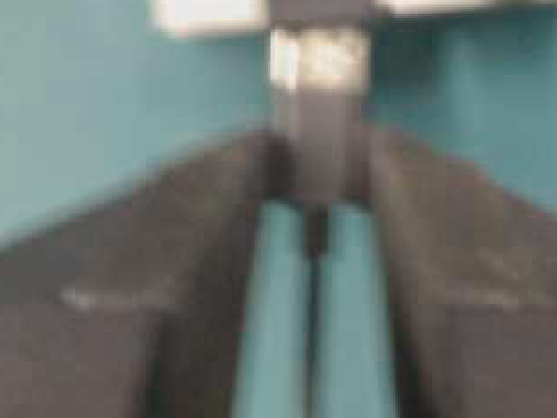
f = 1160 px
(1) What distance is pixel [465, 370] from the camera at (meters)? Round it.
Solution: Close to 0.08 meters.
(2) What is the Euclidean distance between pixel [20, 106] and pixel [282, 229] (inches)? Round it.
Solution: I get 2 inches.
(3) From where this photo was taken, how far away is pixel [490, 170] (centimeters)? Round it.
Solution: Close to 21 centimeters.
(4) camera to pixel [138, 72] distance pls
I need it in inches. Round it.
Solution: The camera is 8 inches from pixel [138, 72].
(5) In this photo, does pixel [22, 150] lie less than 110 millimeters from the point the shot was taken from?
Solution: No
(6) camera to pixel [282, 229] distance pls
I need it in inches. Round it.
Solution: About 8 inches.
